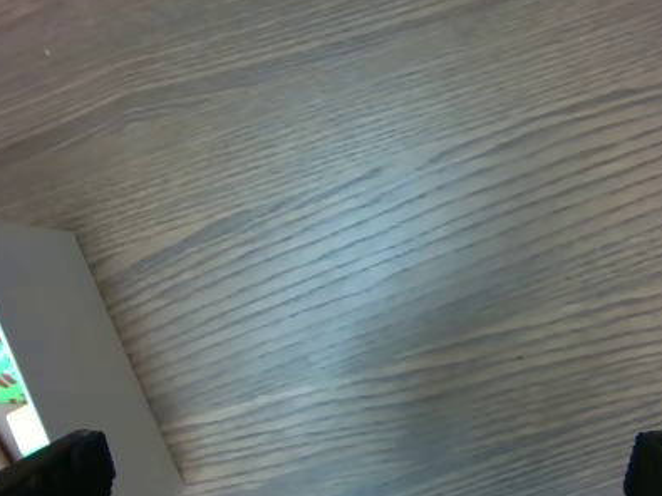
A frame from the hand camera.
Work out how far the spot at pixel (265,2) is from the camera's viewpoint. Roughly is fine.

roughly 37 centimeters

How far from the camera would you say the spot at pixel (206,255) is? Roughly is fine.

roughly 37 centimeters

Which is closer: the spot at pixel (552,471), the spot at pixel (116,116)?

the spot at pixel (552,471)

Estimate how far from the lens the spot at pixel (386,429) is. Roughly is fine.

roughly 34 centimeters

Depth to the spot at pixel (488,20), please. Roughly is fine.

roughly 35 centimeters

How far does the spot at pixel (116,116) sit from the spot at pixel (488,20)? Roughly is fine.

roughly 26 centimeters

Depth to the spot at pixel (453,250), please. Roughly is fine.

roughly 35 centimeters

